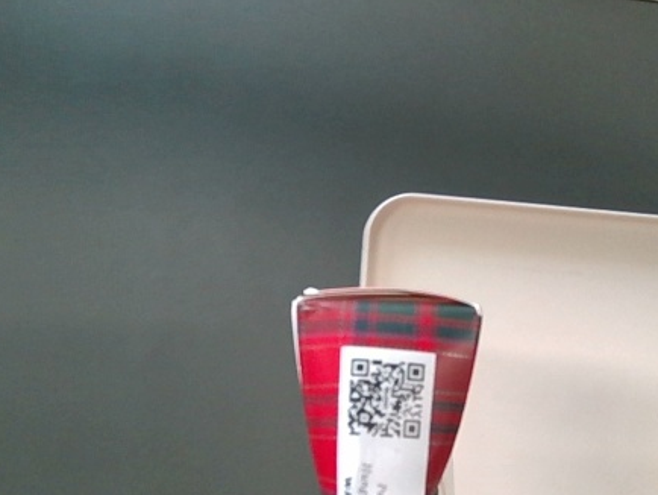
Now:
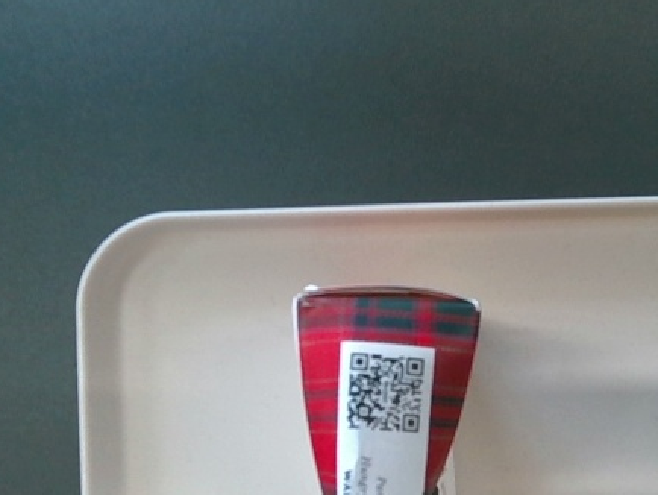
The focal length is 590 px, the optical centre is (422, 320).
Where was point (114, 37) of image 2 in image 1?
[386, 98]
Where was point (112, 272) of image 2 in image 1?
[377, 220]
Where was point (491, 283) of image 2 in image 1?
[561, 249]
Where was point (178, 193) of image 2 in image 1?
[410, 183]
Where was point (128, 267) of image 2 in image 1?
[384, 219]
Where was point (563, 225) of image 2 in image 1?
[601, 224]
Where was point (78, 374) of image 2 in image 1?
[352, 268]
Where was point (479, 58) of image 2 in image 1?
[571, 131]
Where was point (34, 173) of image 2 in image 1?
[339, 164]
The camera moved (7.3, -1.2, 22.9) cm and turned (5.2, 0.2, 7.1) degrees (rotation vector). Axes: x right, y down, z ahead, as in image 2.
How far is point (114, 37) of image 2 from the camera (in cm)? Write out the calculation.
In image 1: (386, 98)
Lens distortion: small
With the camera's turn undone = (386, 98) rotated by (-5.2, -0.2, -7.1) degrees = (362, 163)
Shift in x = 362 - 114 = 248 px
Pixels from centre = 362 - 422 = -60 px
Depth = (focal length * move right - pixels from centre * move ahead) / shift = (590 * 7.3 - (-60) * 22.9) / 248 = (4307 - (-1374)) / 248 = 5681 / 248 = 22.9 cm
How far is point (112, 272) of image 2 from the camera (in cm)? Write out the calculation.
In image 1: (377, 220)
Lens distortion: small
With the camera's turn undone = (377, 220) rotated by (-5.2, -0.2, -7.1) degrees = (367, 281)
Shift in x = 367 - 112 = 255 px
Pixels from centre = 367 - 422 = -55 px
Depth = (focal length * move right - pixels from centre * move ahead) / shift = (590 * 7.3 - (-55) * 22.9) / 255 = (4307 - (-1259.5)) / 255 = 5566.5 / 255 = 21.8 cm
